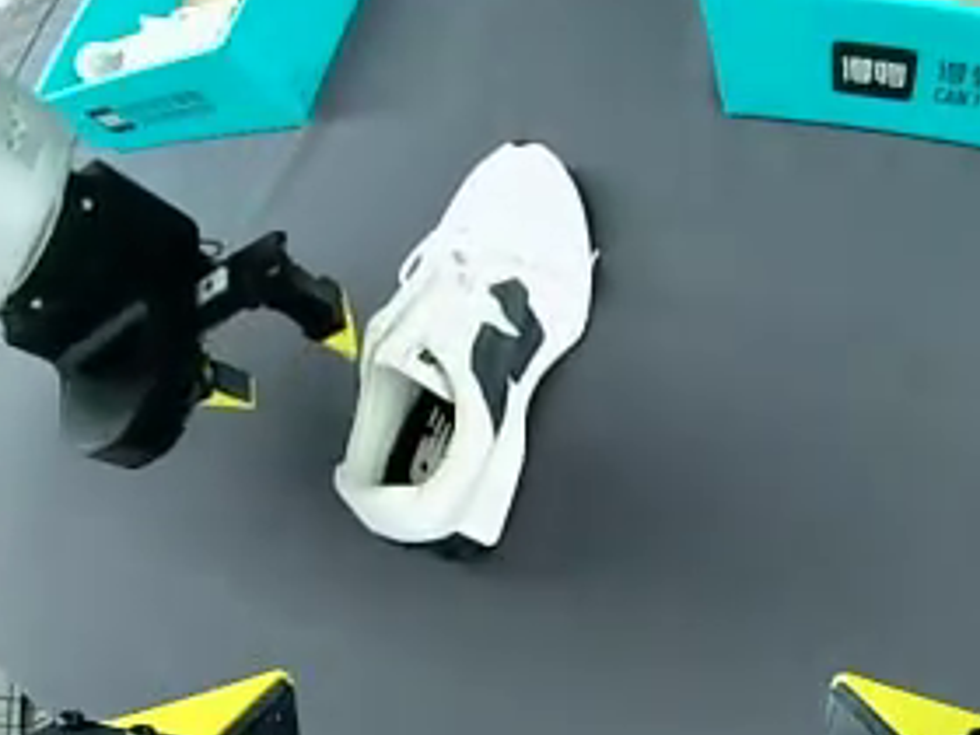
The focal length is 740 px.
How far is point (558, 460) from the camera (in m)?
0.49
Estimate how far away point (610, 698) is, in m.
0.45
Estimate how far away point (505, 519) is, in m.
0.49
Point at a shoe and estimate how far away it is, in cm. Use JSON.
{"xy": [484, 313], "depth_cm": 44.3}
